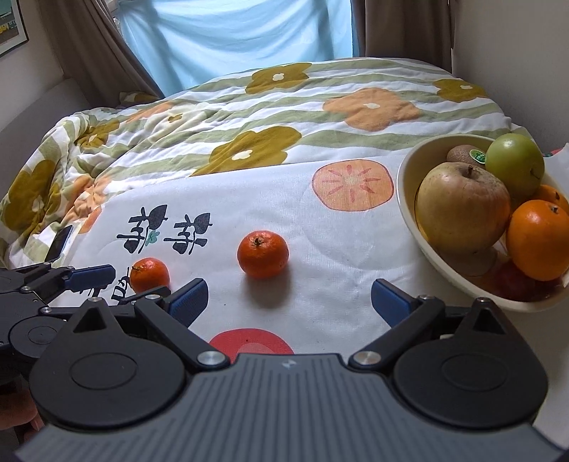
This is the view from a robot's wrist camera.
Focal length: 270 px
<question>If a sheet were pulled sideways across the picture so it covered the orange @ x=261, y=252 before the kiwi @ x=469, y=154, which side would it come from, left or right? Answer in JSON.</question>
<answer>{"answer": "left"}</answer>
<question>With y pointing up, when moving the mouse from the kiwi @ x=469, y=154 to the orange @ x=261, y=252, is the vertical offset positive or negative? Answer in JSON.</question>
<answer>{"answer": "negative"}</answer>
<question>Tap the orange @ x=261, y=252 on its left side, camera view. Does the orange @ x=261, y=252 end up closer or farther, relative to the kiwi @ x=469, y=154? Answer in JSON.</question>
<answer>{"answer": "closer"}</answer>
